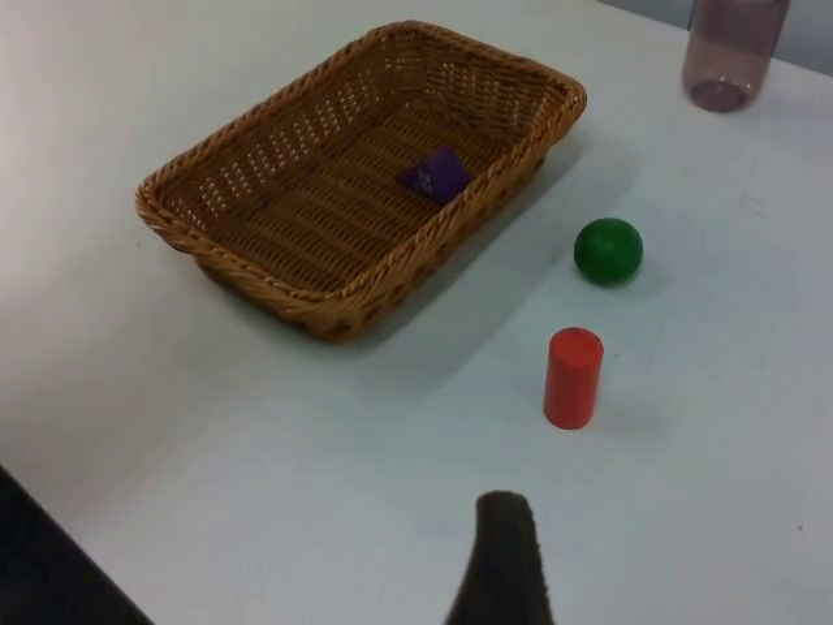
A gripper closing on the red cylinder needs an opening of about 2.8 cm.
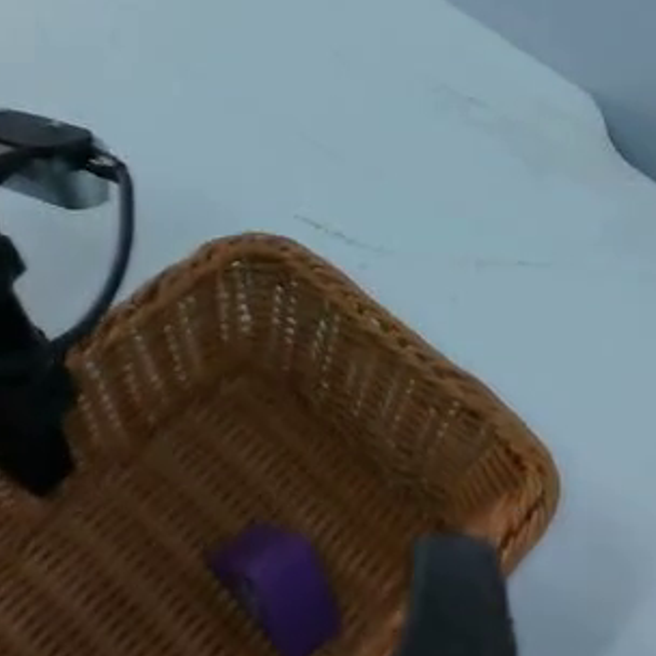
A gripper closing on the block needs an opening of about 3.6 cm.
